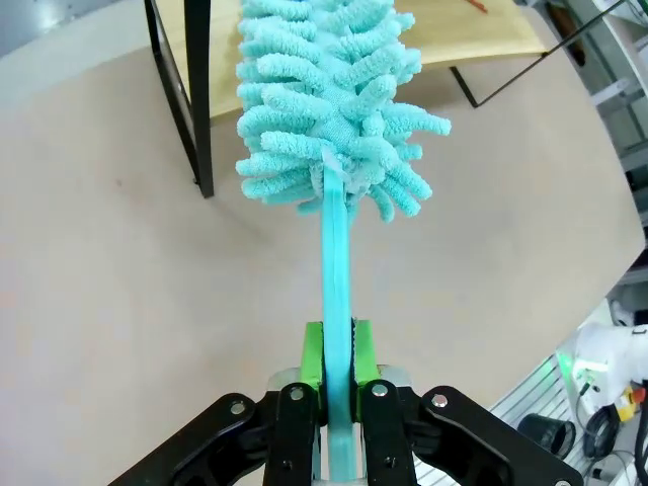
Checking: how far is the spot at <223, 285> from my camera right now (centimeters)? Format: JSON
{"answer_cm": 36.2}
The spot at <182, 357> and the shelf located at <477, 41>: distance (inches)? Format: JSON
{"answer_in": 17.1}
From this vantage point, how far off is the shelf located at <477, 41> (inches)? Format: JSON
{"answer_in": 11.9}
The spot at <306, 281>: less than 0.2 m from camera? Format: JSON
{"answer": false}
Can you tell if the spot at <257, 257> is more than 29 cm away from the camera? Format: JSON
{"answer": true}
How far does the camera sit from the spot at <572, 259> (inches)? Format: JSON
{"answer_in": 20.0}
